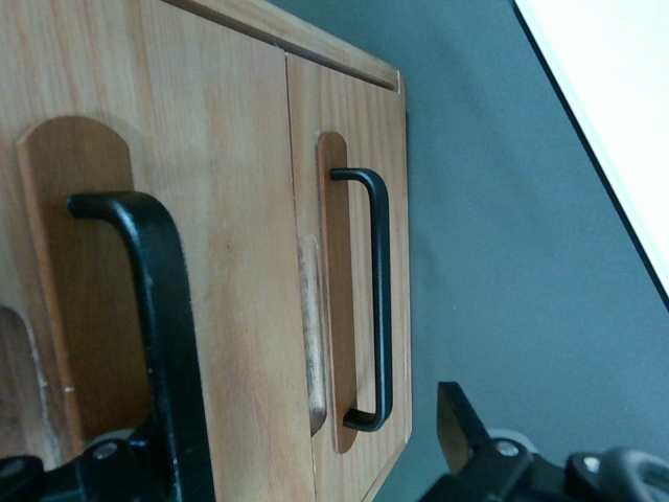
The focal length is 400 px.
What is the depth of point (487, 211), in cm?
33.0
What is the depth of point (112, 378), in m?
0.125
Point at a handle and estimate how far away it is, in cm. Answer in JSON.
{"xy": [142, 222], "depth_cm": 10.5}
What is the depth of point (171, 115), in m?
0.147
